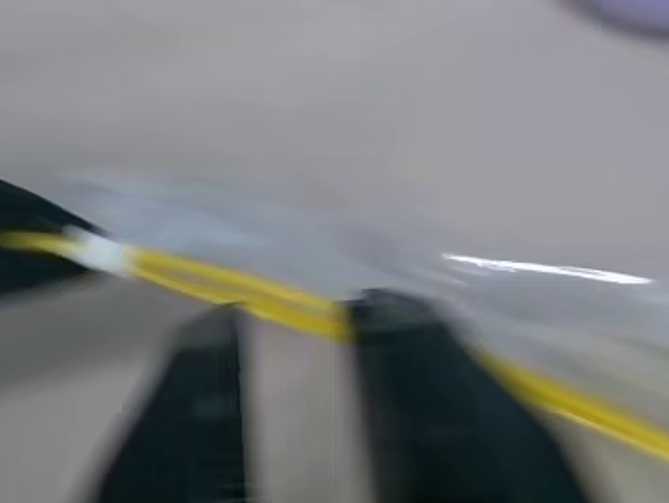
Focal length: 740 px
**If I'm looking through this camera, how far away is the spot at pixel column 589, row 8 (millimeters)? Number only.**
494

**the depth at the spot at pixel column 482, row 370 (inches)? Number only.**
3.2

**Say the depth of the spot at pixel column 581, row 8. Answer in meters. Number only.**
0.493

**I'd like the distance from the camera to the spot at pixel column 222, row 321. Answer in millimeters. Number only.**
90

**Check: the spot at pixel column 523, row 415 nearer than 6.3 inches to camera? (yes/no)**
Yes.

